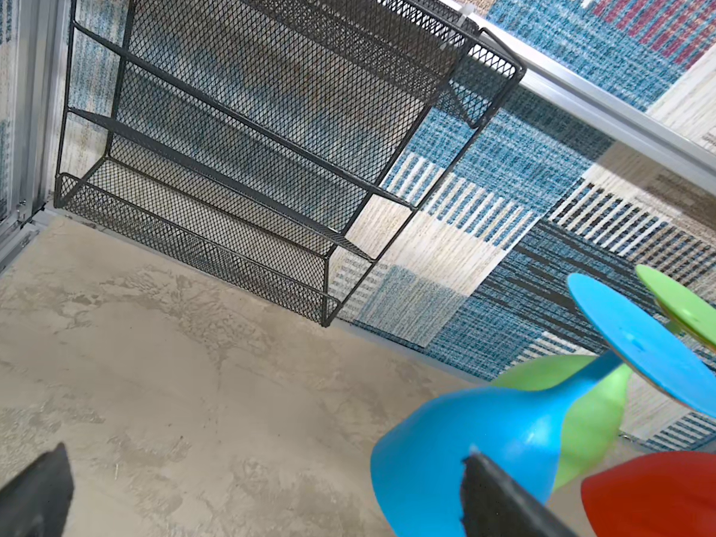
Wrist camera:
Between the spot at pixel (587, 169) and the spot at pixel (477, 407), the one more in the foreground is the spot at pixel (477, 407).
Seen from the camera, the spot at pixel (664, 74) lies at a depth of 49.8 centimetres.
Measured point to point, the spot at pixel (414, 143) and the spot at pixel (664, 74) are 25.0 centimetres apart.
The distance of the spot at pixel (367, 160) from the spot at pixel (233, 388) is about 30.4 centimetres.
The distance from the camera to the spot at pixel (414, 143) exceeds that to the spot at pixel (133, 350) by 12.6 centimetres.
